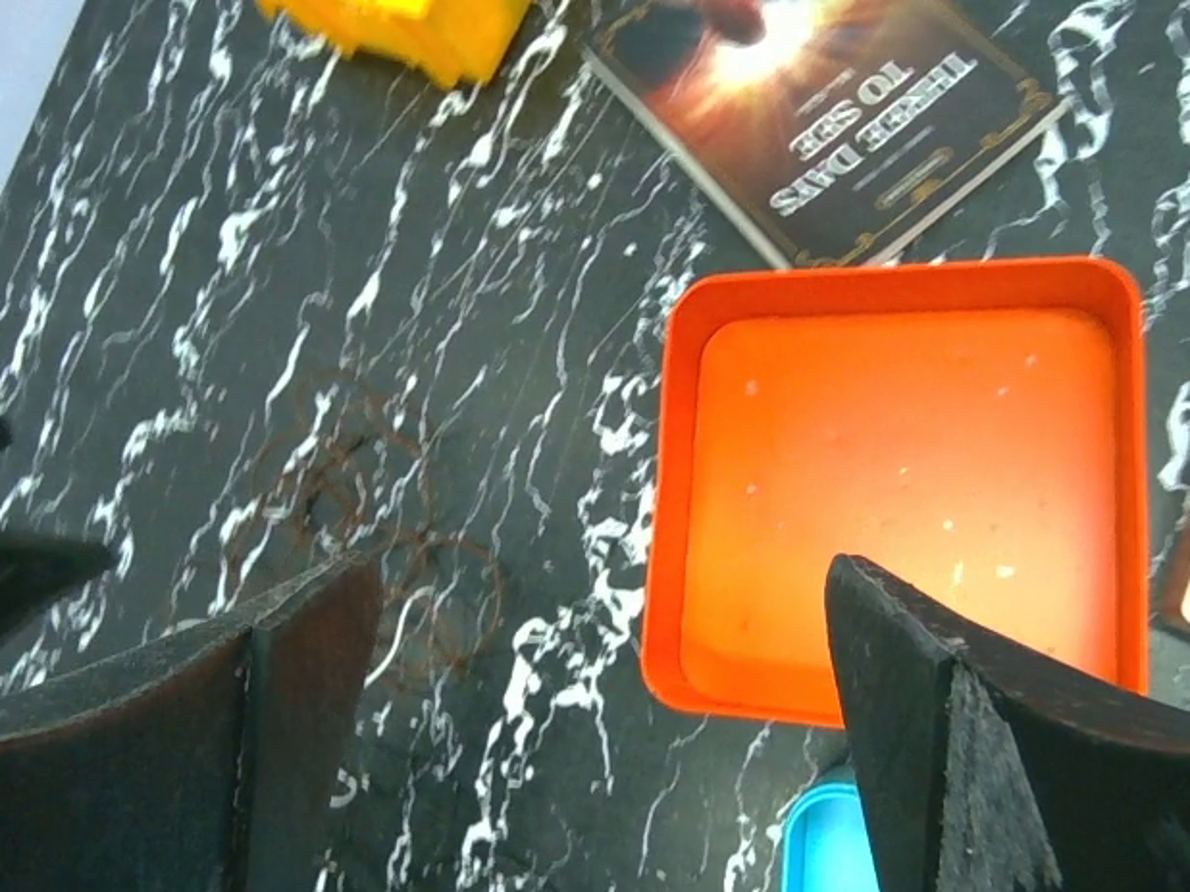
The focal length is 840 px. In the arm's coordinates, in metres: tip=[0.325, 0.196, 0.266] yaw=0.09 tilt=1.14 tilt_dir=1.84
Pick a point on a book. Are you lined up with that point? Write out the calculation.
Book: pixel (840, 110)
Where the gripper would land if lowered straight down: (821, 629)
Offset right in the image ≈ 0.026 m
Offset up in the image ≈ 0.247 m
Image right, in the arm's axes = (cos(yaw), sin(yaw)) = (cos(0.09), sin(0.09)) = (0.996, 0.090)
Image up, in the arm's axes = (-sin(yaw), cos(yaw)) = (-0.090, 0.996)
Move = offset right × image right + offset up × image up = 0.026 × (0.996, 0.090) + 0.247 × (-0.090, 0.996) = (0.004, 0.248) m
Goal = tip + move = (0.325, 0.196) + (0.004, 0.248) = (0.329, 0.444) m
Length of the move = √(0.004² + 0.248²) = 0.248 m
Lined up (within 0.02 m)? 0.248 ≥ 0.02, so no
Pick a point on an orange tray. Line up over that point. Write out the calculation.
Orange tray: pixel (902, 403)
Where the gripper would land if lowered straight down: (821, 629)
Offset right in the image ≈ 0.042 m
Offset up in the image ≈ 0.100 m
Image right, in the arm's axes = (cos(yaw), sin(yaw)) = (cos(0.09), sin(0.09)) = (0.996, 0.090)
Image up, in the arm's axes = (-sin(yaw), cos(yaw)) = (-0.090, 0.996)
Move = offset right × image right + offset up × image up = 0.042 × (0.996, 0.090) + 0.100 × (-0.090, 0.996) = (0.033, 0.103) m
Goal = tip + move = (0.325, 0.196) + (0.033, 0.103) = (0.358, 0.299) m
Length of the move = √(0.033² + 0.103²) = 0.108 m
Already lined up (within 0.02 m)? 0.108 ≥ 0.02, so no
